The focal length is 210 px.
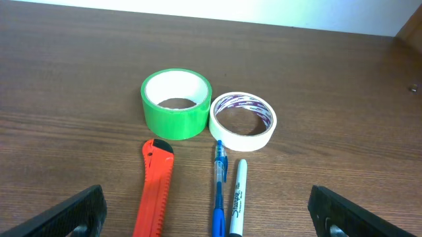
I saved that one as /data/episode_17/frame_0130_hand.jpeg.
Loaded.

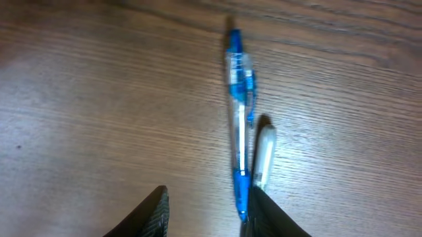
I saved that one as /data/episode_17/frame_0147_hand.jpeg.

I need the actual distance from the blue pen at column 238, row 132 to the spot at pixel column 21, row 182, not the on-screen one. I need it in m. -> 0.175 m.
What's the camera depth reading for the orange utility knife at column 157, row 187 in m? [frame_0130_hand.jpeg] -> 0.221 m.
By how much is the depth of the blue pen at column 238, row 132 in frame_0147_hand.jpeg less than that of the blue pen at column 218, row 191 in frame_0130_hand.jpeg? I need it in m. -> 0.091 m.
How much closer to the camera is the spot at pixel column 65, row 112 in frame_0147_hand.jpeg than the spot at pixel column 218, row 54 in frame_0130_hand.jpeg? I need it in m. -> 0.306 m.
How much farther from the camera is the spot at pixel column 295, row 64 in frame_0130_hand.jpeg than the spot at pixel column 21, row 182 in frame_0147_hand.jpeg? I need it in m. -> 0.274 m.
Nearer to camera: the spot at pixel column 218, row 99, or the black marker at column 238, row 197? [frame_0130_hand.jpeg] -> The black marker at column 238, row 197.
